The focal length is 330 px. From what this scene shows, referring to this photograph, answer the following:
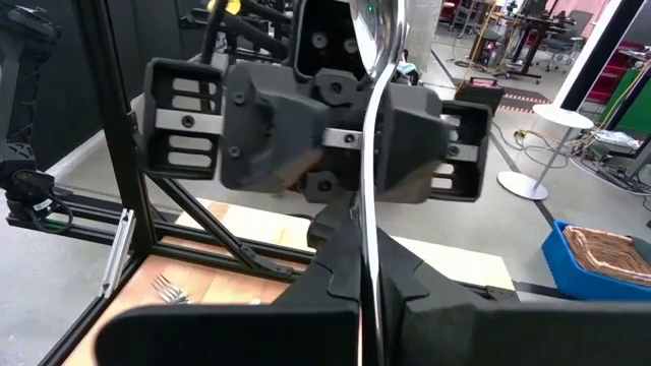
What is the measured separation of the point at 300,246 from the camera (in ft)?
2.343

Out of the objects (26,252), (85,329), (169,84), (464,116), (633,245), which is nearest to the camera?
(169,84)

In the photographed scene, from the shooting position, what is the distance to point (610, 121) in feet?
12.551

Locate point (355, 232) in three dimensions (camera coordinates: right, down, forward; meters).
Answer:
(0.009, 0.014, 0.094)

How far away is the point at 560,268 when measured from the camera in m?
1.950

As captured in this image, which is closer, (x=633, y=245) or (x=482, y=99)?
(x=633, y=245)

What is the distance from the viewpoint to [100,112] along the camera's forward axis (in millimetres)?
479

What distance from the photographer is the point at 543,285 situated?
196.4 cm

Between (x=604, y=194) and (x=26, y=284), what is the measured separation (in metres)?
3.920

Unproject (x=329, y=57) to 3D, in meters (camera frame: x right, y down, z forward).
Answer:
(0.003, -0.073, 0.193)

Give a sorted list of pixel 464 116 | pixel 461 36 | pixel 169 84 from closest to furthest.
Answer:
pixel 169 84 < pixel 464 116 < pixel 461 36

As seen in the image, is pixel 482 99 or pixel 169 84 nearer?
pixel 169 84

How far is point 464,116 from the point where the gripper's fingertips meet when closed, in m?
0.122

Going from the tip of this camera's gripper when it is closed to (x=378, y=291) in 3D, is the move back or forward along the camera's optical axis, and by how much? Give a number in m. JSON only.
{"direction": "back", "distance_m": 0.033}

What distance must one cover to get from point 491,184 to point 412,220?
1.031m

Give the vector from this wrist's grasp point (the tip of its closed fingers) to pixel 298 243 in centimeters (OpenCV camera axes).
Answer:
(-6.6, 11.5, 61.2)

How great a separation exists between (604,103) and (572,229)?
3.703m

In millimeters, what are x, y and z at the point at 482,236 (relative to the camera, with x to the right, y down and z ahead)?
(1097, 376, 2279)

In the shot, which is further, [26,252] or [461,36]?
[461,36]

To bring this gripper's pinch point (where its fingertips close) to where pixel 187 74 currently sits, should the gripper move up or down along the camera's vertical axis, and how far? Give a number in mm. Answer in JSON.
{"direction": "up", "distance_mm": 73}

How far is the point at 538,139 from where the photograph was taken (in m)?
3.799

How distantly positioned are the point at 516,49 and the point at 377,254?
6.272m

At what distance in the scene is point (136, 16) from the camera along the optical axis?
2.882 m

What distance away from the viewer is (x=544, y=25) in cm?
486.0

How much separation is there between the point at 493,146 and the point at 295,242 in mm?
3413

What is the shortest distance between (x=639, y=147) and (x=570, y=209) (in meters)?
1.594

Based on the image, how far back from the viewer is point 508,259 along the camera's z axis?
2114 millimetres
